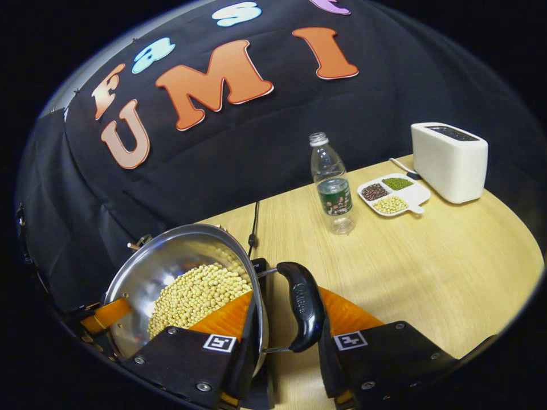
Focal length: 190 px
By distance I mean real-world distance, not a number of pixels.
Prompt: How much distance lies between the point at column 392, row 205 and the point at column 243, row 156, point to point?
Response: The point at column 392, row 205 and the point at column 243, row 156 sit about 47.9 centimetres from each other.

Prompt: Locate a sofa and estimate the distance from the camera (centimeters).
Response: The camera can't see the sofa from here.

Prompt: Which object has the greater depth, the point at column 213, row 106 or the point at column 351, row 307?
Response: Checking the point at column 213, row 106 against the point at column 351, row 307, the farther from the camera turns out to be the point at column 213, row 106.

